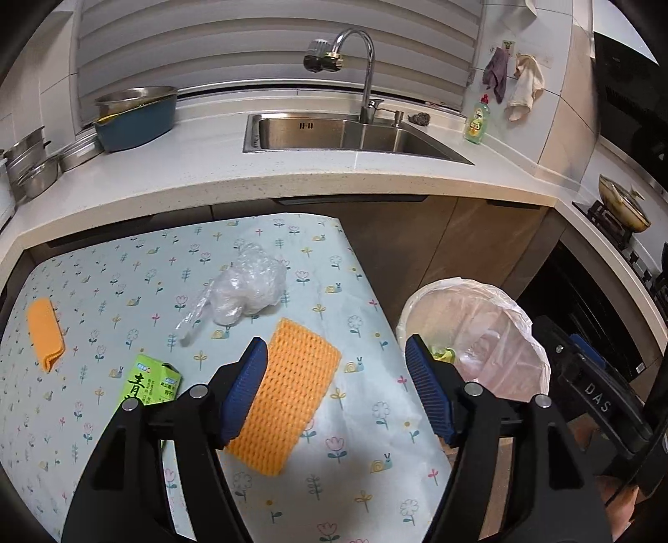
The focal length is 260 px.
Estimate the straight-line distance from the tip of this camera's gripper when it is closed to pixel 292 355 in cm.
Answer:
9.7

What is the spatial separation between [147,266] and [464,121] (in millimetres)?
1287

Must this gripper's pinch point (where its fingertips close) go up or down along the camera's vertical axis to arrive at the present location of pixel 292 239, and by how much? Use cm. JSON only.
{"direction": "up", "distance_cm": 8.0}

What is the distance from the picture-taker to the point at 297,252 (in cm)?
34.0

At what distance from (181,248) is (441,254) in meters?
0.602

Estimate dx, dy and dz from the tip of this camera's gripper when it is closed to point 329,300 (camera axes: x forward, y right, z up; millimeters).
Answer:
(155, -6, 1)

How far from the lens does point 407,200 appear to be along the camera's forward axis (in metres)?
0.463

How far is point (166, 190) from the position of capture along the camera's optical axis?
0.317 metres

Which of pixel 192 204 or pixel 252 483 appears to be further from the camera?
pixel 192 204

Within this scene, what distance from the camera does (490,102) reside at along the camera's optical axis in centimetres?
77.6

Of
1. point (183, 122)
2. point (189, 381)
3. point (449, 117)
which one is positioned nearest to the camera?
point (189, 381)

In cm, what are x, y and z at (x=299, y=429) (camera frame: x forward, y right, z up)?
(17.4, -2.8, -12.5)

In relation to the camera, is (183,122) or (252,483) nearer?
(252,483)

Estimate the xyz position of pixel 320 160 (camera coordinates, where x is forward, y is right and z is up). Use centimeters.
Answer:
(42.0, -2.5, 19.3)

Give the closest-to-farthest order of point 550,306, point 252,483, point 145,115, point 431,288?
point 252,483 → point 431,288 → point 145,115 → point 550,306

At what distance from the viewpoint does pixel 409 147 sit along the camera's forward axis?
78.5 cm

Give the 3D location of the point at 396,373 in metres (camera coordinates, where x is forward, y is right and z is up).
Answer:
(0.229, 0.060, -0.098)

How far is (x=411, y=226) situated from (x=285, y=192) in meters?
0.290

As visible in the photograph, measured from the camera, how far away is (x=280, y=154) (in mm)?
425

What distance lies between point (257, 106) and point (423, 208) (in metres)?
0.656

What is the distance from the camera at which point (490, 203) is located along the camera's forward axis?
552mm

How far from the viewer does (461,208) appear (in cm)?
54.1

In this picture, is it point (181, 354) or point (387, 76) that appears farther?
point (387, 76)

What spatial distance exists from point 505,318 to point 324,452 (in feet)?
1.111

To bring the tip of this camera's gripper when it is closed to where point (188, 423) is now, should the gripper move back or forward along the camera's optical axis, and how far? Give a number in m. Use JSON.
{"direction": "back", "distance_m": 0.074}

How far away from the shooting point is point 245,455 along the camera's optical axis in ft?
0.497

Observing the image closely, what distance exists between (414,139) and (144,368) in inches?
35.42
